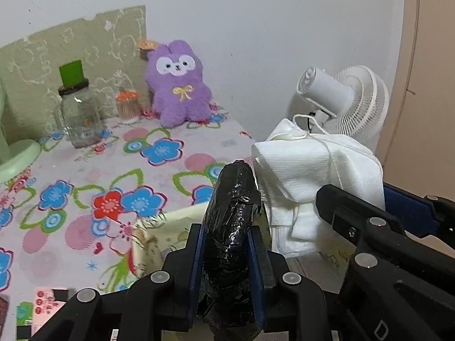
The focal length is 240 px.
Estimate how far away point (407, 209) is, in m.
0.096
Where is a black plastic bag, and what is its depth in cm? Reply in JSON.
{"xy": [225, 306], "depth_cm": 9.1}
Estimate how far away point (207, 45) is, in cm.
58.6
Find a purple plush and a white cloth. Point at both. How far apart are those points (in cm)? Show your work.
Purple plush: at (175, 71), depth ≈ 49.7 cm
White cloth: at (295, 162), depth ≈ 11.7 cm
Gap in the image plane ≈ 25.2 cm
Depth gap = 49.7 - 11.7 = 38.0 cm
Distance = √(gap in the image plane² + depth gap²) = √(25.2² + 38.0²) = 45.6 cm
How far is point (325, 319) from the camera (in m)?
0.053
